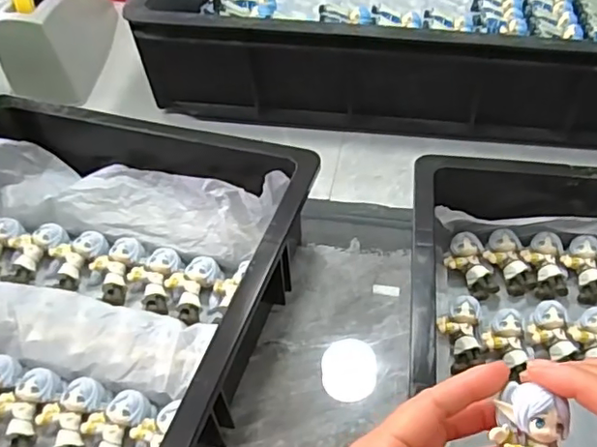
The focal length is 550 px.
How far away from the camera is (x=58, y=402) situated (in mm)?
401

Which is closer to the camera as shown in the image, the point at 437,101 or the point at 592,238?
the point at 592,238

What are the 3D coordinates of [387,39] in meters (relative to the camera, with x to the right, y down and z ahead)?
(0.088, -0.175, 0.539)

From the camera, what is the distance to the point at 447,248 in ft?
1.570

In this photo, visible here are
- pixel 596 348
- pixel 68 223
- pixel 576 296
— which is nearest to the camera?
pixel 596 348

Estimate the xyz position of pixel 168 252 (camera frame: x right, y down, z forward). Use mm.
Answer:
(-104, 25, 481)

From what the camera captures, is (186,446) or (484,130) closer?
(186,446)

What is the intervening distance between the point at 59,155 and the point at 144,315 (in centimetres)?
20.1

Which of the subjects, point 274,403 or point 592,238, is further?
point 592,238

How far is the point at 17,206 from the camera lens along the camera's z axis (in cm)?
52.4

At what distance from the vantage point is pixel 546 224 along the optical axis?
1.548 ft

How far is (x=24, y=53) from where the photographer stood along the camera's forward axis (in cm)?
64.8

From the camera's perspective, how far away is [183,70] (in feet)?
1.996

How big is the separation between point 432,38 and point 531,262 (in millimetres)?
234

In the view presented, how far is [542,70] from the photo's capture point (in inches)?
20.85

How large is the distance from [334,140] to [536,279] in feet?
0.879

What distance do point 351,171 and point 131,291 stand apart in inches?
9.70

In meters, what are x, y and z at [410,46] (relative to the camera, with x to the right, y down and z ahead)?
(0.112, -0.170, 0.542)

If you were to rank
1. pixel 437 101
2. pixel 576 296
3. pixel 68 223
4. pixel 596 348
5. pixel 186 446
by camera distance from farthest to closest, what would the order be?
pixel 437 101 → pixel 68 223 → pixel 576 296 → pixel 596 348 → pixel 186 446

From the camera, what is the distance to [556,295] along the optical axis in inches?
17.54

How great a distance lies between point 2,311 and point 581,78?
54.7cm

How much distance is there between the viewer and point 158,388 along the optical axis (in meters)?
0.402

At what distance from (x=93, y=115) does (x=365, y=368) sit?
317 millimetres
